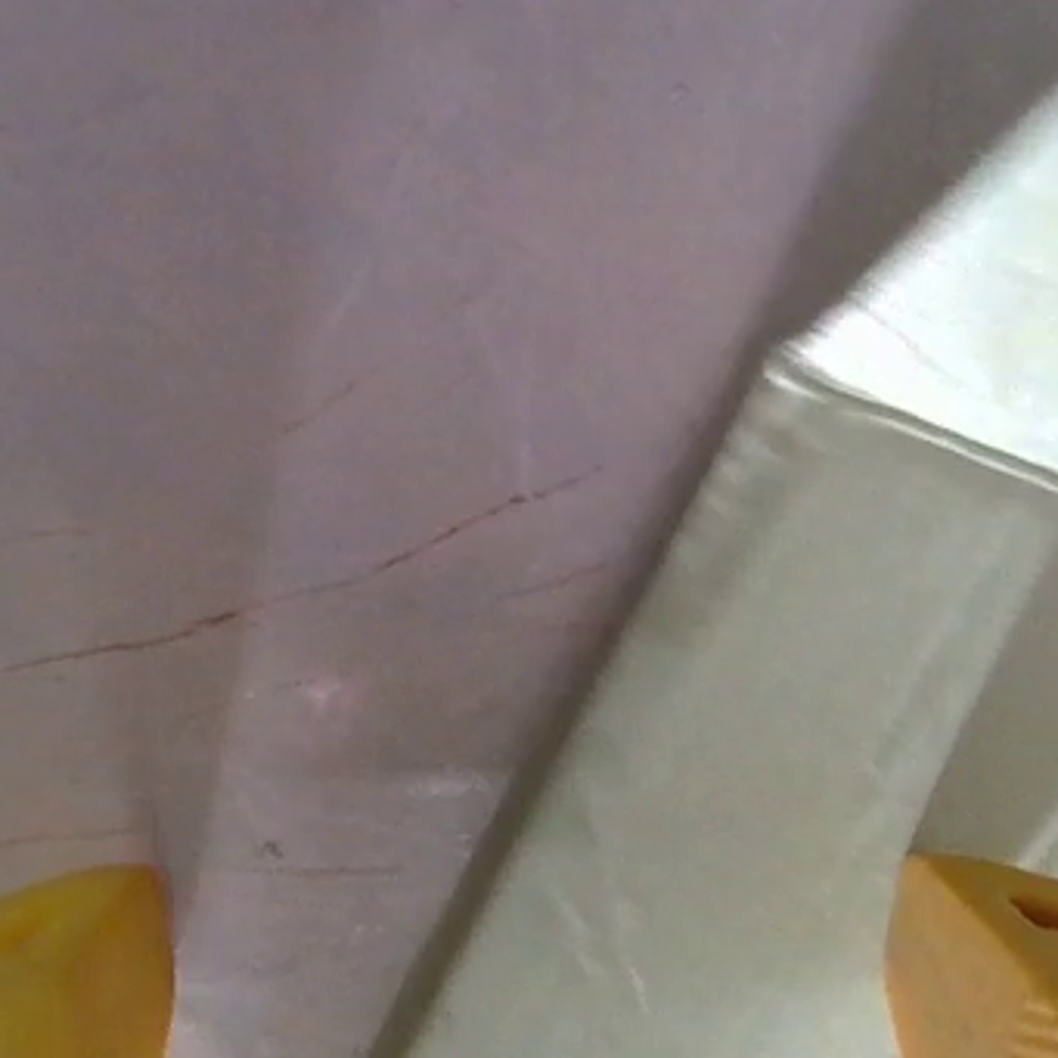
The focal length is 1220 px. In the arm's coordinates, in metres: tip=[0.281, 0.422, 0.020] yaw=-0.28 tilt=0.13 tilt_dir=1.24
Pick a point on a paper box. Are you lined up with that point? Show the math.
Paper box: at (836, 777)
Spot straight below the gripper: (526, 910)
Offset right in the image ≈ 0.023 m
Offset up in the image ≈ 0.011 m
Image right, in the arm's axes = (cos(yaw), sin(yaw)) = (cos(-0.28), sin(-0.28)) = (0.961, -0.276)
Image up, in the arm's axes = (-sin(yaw), cos(yaw)) = (0.276, 0.961)
Move = offset right × image right + offset up × image up = 0.023 × (0.961, -0.276) + 0.011 × (0.276, 0.961) = (0.025, 0.004) m
New position = tip + move = (0.281, 0.422) + (0.025, 0.004) = (0.306, 0.426) m
Length of the move = √(0.025² + 0.004²) = 0.025 m
Lined up (within 0.02 m)? 0.025 ≥ 0.02, so no
